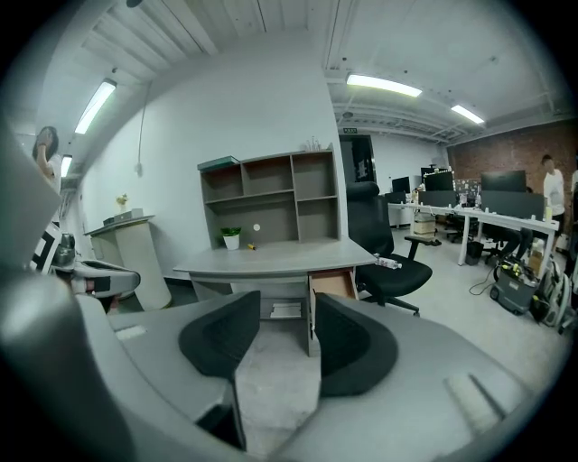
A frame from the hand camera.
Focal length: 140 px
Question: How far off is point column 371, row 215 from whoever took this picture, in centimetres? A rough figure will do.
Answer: 115cm

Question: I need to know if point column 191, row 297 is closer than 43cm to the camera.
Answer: No

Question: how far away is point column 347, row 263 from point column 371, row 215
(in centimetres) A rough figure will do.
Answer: 87cm

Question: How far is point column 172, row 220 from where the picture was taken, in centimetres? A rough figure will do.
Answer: 104cm

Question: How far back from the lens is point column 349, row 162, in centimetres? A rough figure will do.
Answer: 352cm

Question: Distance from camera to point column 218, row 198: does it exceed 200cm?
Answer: No

